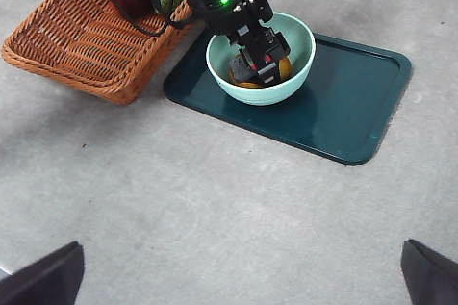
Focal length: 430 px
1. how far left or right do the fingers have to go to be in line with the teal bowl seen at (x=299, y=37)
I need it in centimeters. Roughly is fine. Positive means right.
6
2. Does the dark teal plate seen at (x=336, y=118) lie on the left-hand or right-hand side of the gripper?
right
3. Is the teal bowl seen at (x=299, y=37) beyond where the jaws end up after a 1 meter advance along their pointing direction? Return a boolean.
false
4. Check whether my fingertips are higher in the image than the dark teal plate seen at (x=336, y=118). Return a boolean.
false
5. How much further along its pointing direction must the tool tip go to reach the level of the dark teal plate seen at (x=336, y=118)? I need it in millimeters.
355
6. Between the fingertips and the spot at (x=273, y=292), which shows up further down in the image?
the spot at (x=273, y=292)
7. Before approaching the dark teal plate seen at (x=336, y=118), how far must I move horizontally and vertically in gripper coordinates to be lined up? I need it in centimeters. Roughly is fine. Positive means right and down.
10, 7
